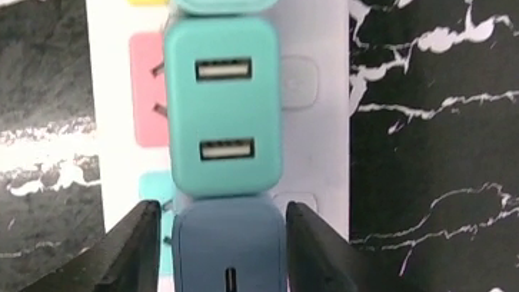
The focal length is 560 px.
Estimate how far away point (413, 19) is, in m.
0.199
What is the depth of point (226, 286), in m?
0.134
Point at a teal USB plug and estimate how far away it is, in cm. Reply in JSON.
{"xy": [219, 57], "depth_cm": 12.6}
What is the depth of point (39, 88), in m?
0.194
